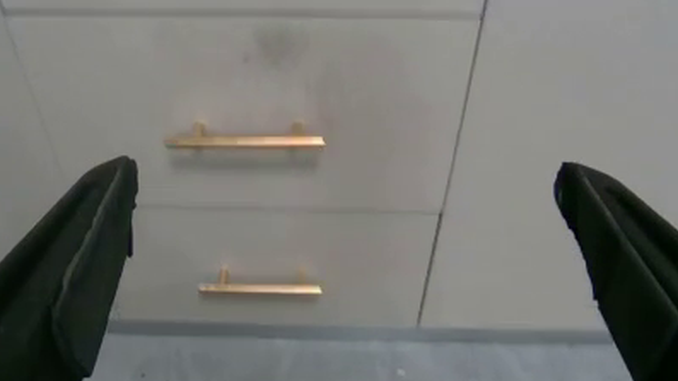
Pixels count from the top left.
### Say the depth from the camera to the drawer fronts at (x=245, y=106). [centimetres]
54.7 centimetres

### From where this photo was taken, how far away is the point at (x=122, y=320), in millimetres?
806 millimetres

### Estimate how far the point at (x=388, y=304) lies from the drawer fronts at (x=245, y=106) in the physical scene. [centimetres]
37.8 centimetres

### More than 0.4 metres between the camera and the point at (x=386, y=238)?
yes

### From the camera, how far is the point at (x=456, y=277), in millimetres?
749 millimetres

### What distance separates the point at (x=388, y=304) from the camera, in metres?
0.788 metres

